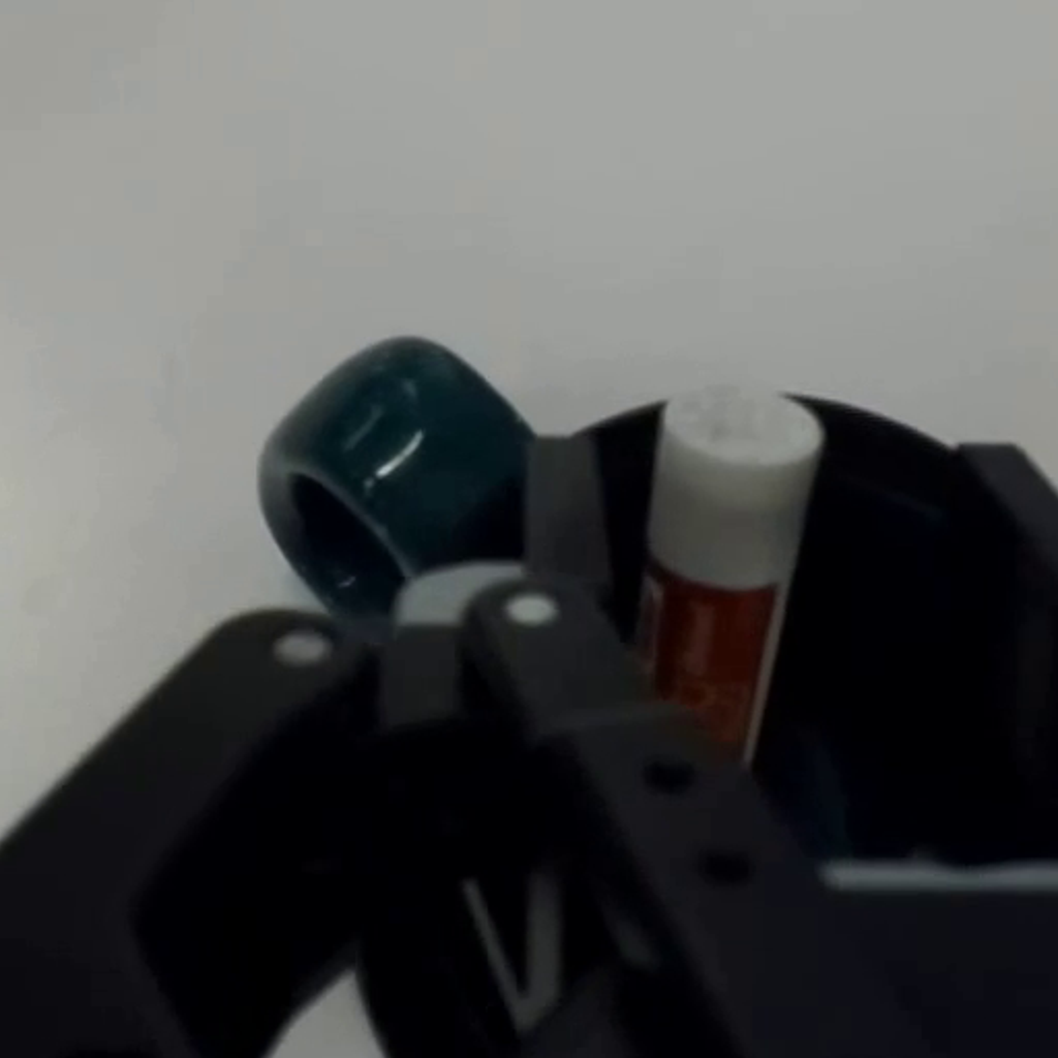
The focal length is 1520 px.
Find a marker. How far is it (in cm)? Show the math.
Location: (730, 507)
Edge pixels: (646, 550), (791, 583)
Apparent size = √((791 − 646)² + (583 − 550)²) = 149 px
Physical size ≈ 1.7 cm
Depth = focal length × physical size / apparent size = 1520 × 1.7 / 149 = 17.3 cm
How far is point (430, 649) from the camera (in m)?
0.13
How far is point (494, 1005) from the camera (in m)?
0.16
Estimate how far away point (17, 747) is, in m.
0.25
